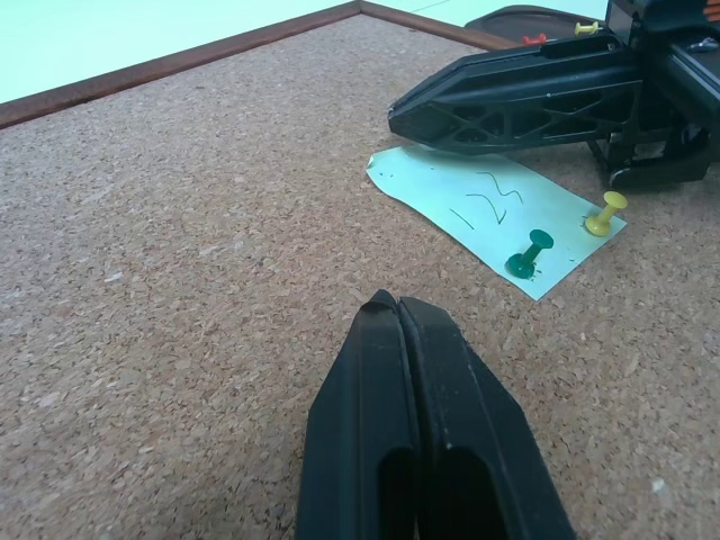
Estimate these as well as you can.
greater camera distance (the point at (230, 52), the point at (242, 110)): point at (230, 52)
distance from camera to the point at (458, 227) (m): 0.136
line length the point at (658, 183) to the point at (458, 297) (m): 0.087
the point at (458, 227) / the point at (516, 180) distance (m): 0.035
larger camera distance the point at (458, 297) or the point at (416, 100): point at (416, 100)
